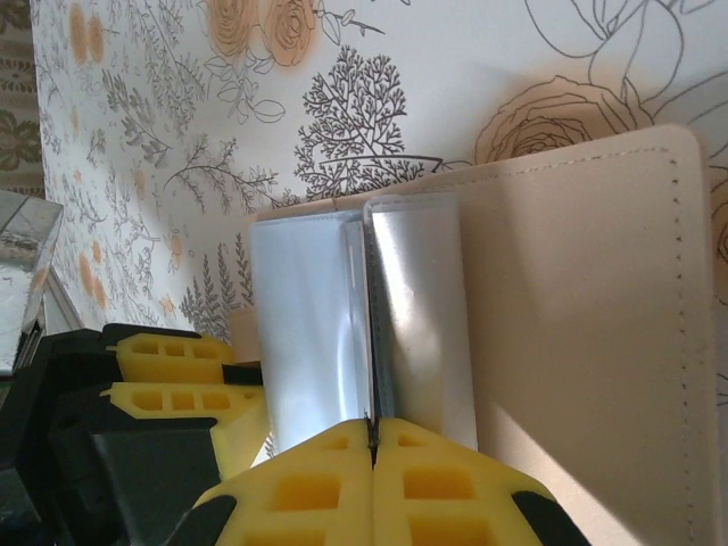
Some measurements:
**Question:** Of point (485, 423) and point (313, 145), which one is farther from the camera?
**Answer:** point (313, 145)

**Question:** distance point (374, 73) and point (653, 303)
Use m.
**Answer:** 0.094

**Question:** As seen in the photo, which lies farther from the camera: point (379, 490) or point (195, 31)?
**Answer:** point (195, 31)

